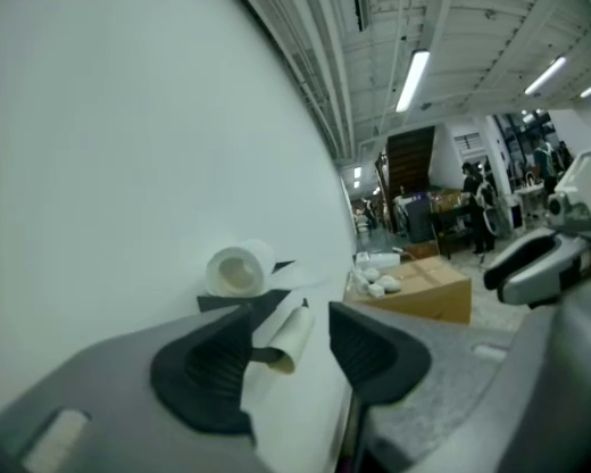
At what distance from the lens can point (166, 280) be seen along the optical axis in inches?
4.98

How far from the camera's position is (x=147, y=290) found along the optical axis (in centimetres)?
10.8

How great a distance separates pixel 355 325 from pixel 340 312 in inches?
0.57

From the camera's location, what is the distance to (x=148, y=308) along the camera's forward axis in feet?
0.34

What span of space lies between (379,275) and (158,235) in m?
1.29

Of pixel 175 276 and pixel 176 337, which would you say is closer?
pixel 176 337

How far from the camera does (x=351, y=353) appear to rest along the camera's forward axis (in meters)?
0.07

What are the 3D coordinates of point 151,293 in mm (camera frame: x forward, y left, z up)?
(111, 115, -49)

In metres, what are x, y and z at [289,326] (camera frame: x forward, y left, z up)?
(0.219, 0.007, -0.122)

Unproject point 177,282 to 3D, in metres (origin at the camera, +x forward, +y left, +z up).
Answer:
(0.137, 0.107, -0.045)

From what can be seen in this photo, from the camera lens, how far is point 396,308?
90.7 cm

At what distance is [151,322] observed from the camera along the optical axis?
0.342ft

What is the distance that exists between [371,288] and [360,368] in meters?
1.08

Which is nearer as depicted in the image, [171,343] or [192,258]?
[171,343]

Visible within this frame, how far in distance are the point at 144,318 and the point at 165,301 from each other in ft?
0.07

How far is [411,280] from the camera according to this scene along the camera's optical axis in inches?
38.97

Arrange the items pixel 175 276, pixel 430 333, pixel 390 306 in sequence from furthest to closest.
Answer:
pixel 390 306
pixel 175 276
pixel 430 333

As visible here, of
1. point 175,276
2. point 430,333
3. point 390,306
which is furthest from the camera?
point 390,306

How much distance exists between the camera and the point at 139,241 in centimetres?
10.8

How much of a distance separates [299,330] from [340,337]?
157 mm

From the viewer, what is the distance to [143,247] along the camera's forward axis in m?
0.11

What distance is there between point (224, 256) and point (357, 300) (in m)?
0.99
